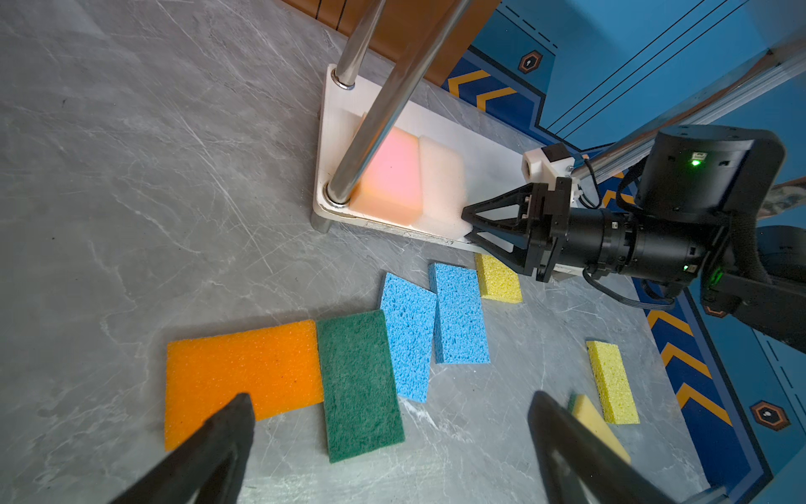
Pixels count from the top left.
fingertips → the off-white sponge located at (440, 183): 27.0 centimeters
measured fingertip distance to the green sponge located at (360, 383): 19.2 centimeters
gripper lateral delta to the orange sponge located at (244, 362): 12.2 centimeters to the left
